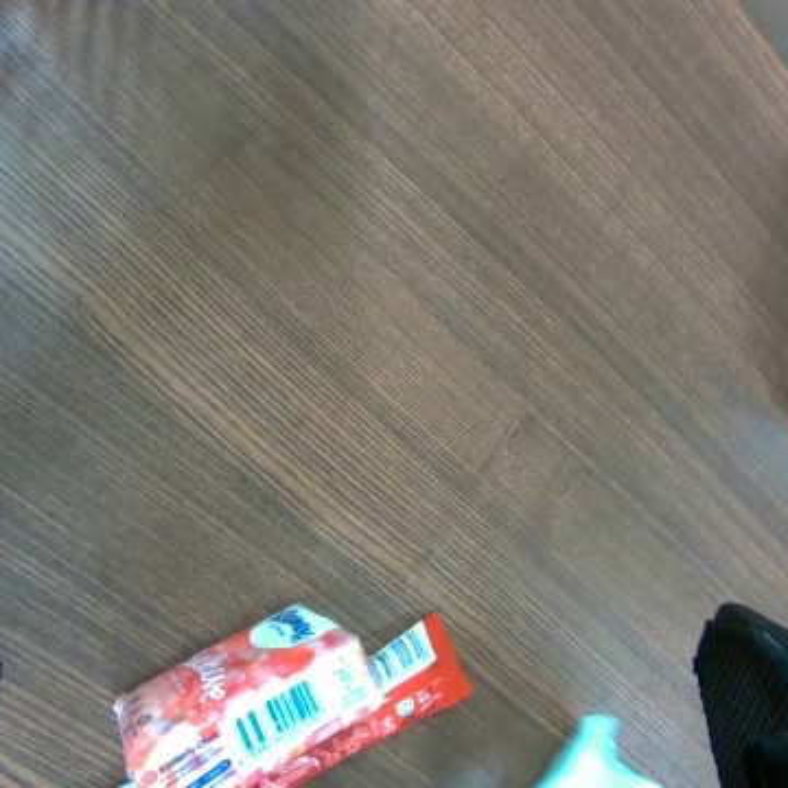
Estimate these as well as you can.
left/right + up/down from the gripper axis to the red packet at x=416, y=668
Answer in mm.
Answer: right: 25 millimeters, down: 141 millimeters
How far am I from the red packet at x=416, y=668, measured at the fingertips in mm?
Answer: roughly 192 millimeters
